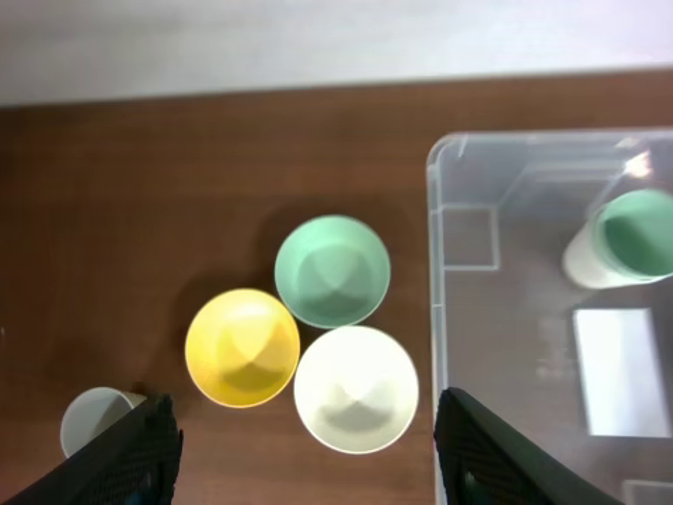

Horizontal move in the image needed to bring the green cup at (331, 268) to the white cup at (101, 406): left.
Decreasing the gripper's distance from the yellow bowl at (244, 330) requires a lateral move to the left.
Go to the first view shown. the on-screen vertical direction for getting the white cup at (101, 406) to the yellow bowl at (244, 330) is up
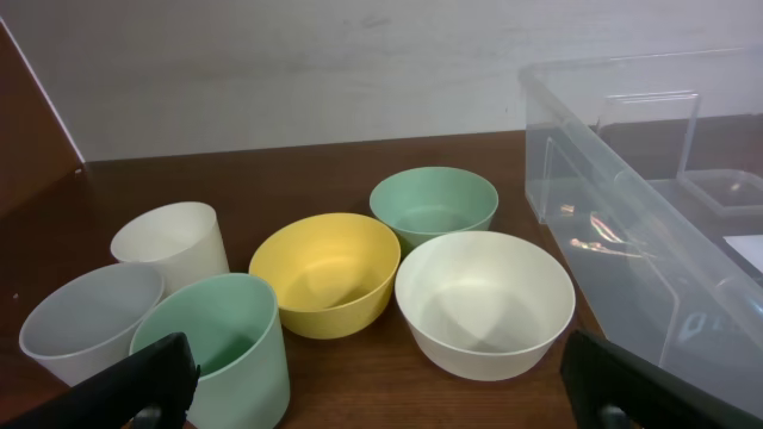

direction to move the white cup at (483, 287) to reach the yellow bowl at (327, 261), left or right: left
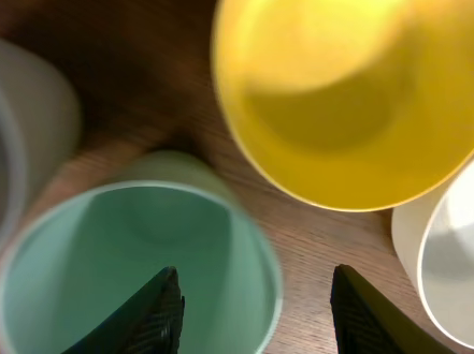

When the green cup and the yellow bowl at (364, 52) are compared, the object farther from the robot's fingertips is the yellow bowl.
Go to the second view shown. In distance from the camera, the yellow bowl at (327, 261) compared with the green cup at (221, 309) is farther.
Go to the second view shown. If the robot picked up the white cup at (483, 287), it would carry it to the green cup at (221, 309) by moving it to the left in the frame.
